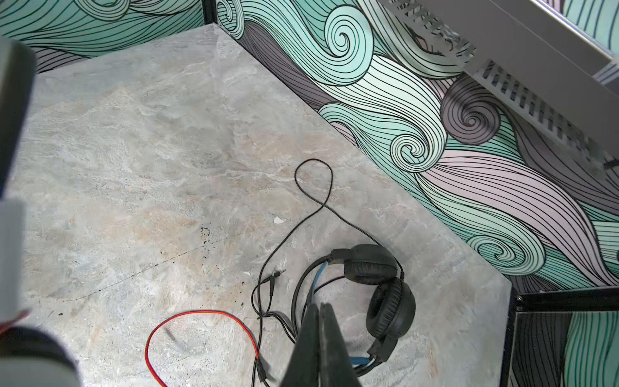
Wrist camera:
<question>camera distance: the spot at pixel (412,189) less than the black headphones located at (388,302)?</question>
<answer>no</answer>
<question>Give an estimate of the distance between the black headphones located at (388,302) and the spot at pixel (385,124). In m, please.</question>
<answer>around 0.394 meters</answer>
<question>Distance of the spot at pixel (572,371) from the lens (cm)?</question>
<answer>around 43.5 centimeters</answer>
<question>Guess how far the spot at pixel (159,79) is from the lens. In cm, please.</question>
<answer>around 52.9 centimeters</answer>
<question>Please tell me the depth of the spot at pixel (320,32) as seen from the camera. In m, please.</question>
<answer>around 0.529 meters</answer>
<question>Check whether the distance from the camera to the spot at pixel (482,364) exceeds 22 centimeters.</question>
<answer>yes</answer>
